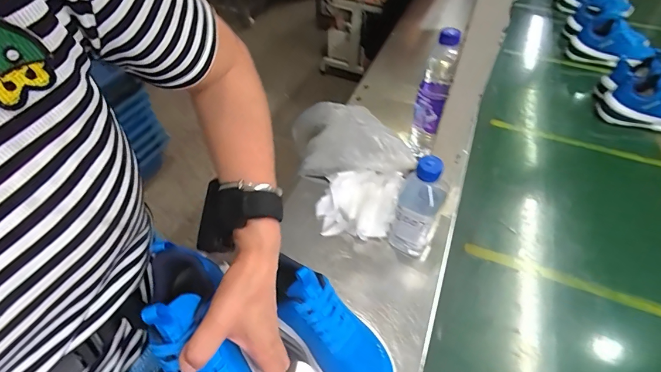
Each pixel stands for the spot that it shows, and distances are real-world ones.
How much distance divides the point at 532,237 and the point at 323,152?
37.2 centimetres

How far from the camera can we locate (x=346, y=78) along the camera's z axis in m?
1.984

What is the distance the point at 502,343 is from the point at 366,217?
9.60 inches

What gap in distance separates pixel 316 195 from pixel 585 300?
1.378 ft

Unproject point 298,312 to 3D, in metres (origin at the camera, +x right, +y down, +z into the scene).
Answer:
(-0.034, 0.136, 0.408)

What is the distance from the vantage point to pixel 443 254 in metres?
0.549

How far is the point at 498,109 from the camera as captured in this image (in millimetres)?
788

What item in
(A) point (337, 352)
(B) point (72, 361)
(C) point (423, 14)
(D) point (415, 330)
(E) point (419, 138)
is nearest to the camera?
(B) point (72, 361)

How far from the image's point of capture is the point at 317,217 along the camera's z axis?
60.2 cm

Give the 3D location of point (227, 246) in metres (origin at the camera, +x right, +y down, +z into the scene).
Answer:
(-0.102, 0.059, 0.375)

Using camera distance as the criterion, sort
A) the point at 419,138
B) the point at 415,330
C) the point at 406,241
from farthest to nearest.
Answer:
the point at 419,138
the point at 406,241
the point at 415,330

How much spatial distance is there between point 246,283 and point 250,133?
0.436 ft

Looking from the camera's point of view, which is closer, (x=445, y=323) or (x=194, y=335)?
(x=194, y=335)

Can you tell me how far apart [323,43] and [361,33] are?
437mm

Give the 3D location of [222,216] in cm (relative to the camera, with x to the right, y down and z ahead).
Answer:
(-10.0, 2.8, 35.0)

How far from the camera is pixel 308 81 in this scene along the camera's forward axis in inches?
84.33

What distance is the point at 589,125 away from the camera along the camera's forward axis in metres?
0.824

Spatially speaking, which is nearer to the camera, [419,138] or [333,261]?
[333,261]

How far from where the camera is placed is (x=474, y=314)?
516mm

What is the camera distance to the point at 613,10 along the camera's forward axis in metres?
0.985

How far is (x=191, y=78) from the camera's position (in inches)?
11.81

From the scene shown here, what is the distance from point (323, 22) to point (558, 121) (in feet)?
5.602

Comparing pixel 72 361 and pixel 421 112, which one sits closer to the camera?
pixel 72 361
